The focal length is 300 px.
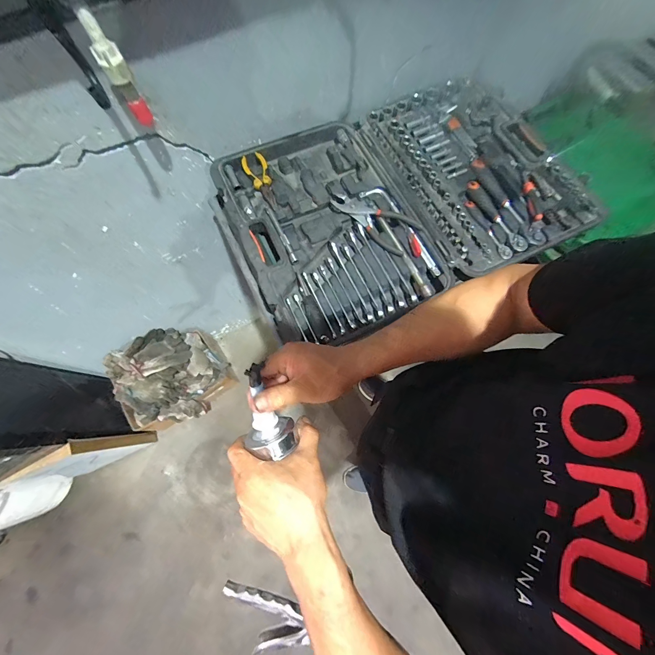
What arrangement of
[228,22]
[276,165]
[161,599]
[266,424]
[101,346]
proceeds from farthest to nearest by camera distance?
[161,599] → [101,346] → [276,165] → [228,22] → [266,424]

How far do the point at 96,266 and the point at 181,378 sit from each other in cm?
56.7

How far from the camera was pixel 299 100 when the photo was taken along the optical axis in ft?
2.35

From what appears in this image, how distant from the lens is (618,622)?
153 mm

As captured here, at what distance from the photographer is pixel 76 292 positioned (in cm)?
84.2

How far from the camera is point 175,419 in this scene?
4.037ft

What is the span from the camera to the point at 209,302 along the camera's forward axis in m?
1.25

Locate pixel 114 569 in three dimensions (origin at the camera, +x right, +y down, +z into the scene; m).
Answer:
(-0.877, 0.994, 1.237)

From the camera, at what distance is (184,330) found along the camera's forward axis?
1.31m

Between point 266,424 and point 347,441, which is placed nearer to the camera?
point 266,424

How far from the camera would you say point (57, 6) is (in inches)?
15.69

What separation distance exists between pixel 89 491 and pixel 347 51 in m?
1.87

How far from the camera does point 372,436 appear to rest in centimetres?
46.9

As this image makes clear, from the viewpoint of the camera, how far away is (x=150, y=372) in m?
1.14

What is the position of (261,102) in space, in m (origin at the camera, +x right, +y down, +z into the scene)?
(-0.141, -0.483, 0.645)

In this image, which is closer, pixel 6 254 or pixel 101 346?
pixel 6 254

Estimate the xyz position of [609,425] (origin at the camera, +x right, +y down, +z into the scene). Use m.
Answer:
(0.178, 0.062, 0.189)

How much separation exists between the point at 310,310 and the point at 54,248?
639mm

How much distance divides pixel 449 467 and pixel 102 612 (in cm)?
167.0

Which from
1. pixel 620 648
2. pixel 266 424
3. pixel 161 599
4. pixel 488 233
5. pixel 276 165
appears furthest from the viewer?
pixel 161 599

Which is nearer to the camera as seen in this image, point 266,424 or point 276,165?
point 266,424

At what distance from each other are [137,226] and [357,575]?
4.812 feet

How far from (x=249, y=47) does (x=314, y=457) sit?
69.2 cm
